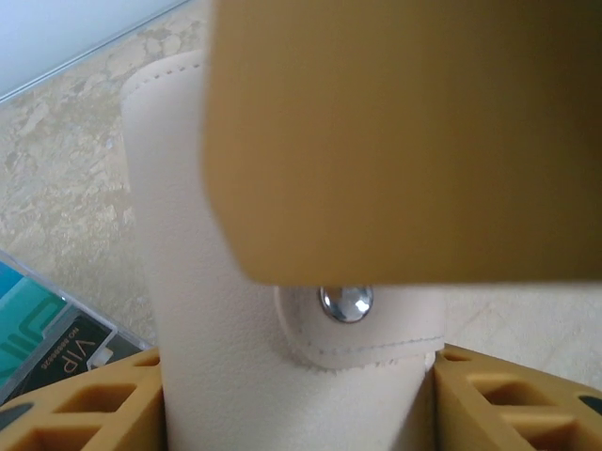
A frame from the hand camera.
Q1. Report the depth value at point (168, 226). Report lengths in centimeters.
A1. 6

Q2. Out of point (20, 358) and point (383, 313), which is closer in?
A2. point (383, 313)

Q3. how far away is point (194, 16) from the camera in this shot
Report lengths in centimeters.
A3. 49

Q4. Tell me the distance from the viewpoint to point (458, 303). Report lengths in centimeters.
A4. 25

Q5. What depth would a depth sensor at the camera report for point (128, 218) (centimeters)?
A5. 31

